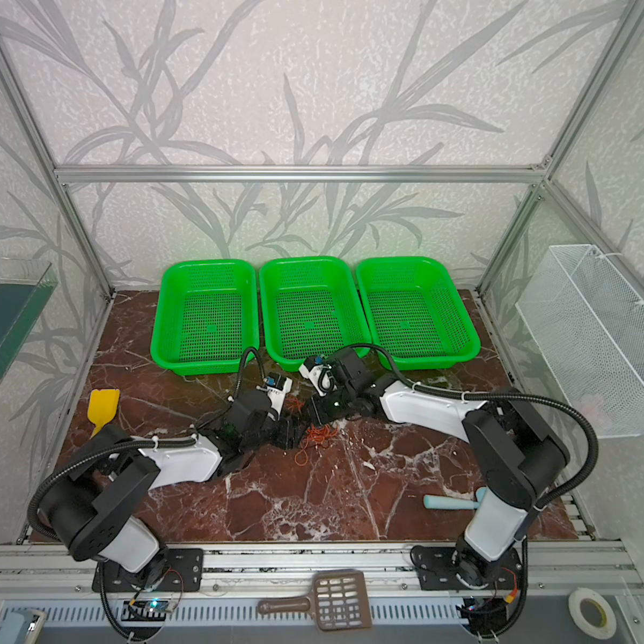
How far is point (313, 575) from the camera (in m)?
0.77
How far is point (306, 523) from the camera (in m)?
0.81
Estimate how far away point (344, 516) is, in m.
0.82
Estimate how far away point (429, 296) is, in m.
1.20
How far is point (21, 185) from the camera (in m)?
0.88
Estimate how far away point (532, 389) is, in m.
1.06
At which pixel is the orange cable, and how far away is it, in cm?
(333, 444), 92.0 cm
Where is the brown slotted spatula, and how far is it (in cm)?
(338, 601), 72.5 cm
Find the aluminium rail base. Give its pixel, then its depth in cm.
(557, 571), 76.8 cm
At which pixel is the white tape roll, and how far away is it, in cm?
(579, 594), 71.9 cm
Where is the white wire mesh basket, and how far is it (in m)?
(629, 383), 0.621 m
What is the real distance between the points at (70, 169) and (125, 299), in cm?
39.6
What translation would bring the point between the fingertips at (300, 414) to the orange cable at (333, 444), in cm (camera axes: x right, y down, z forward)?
7.7, 7.0, 0.6
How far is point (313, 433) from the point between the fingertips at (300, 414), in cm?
5.1
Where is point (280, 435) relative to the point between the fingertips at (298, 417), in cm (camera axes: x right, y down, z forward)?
-4.2, 1.4, -9.5
